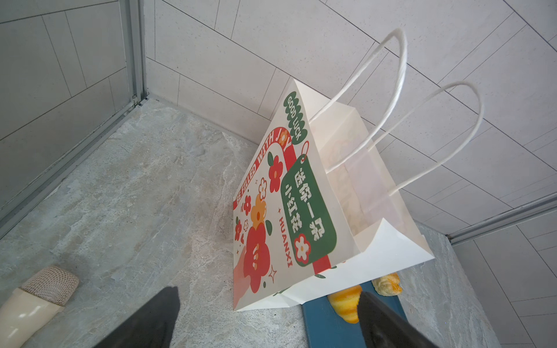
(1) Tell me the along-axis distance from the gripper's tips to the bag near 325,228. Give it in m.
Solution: To be level with the bag near 325,228, the gripper must still advance 0.057 m.
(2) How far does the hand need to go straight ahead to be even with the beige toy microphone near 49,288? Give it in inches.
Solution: The approach-axis offset between the TCP and the beige toy microphone near 49,288 is 3.4 in.
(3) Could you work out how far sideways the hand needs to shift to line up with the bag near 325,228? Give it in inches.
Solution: Lining my fingers up with the bag near 325,228 takes a sideways move of 1.8 in right.
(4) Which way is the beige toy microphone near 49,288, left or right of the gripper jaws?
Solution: Compared with the jaws, the beige toy microphone near 49,288 is off to the left.
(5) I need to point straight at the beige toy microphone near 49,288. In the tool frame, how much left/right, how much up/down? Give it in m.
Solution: The in-plane displacement from the gripper axis to the beige toy microphone near 49,288 amounts to 0.243 m left and 0.104 m down.
